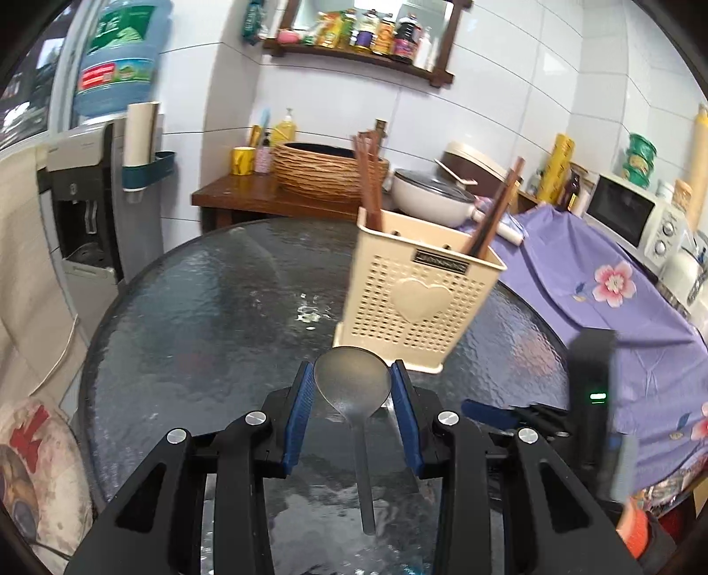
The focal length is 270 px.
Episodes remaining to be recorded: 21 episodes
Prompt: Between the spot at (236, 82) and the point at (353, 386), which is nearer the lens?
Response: The point at (353, 386)

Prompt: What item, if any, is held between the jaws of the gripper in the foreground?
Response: A grey metal spoon

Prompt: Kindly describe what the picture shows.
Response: The picture shows a tiled kitchen area with a dark round table bearing a cream perforated basket, a water dispenser to the left, a purple floral cloth and a microwave to the right, and robotic grippers in the foreground.

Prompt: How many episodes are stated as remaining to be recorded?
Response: 21 episodes

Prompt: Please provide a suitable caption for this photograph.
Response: A robotic gripper holds a metal spoon above a dark round table in a kitchen.

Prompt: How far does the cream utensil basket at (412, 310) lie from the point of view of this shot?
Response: 25.6 centimeters

